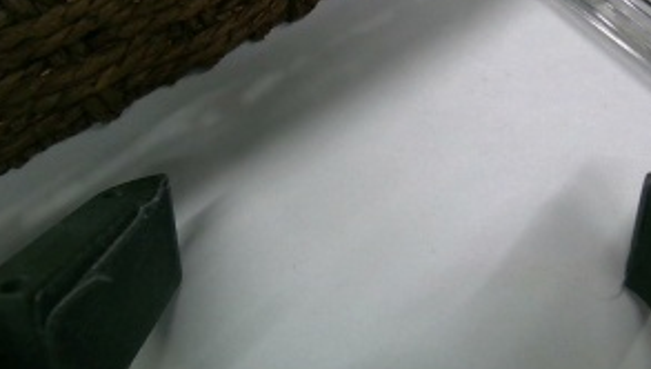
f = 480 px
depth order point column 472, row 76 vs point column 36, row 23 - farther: point column 472, row 76
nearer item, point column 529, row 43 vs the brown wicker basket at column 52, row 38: the brown wicker basket at column 52, row 38
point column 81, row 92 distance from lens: 0.101 m
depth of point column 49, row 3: 0.087 m
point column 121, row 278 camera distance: 0.069 m
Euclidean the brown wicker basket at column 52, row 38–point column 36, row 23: 0.004 m
